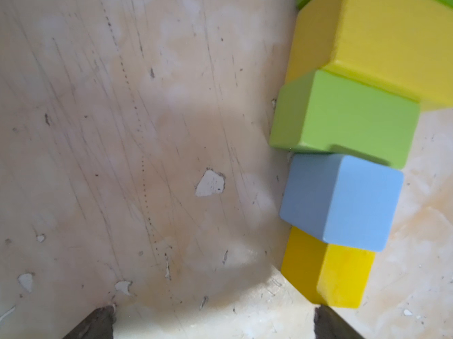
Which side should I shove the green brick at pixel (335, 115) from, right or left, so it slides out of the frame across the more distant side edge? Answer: Right.
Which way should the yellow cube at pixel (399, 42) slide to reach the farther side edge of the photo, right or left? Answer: Left.
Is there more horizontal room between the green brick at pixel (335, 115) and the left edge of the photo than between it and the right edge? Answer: Yes.
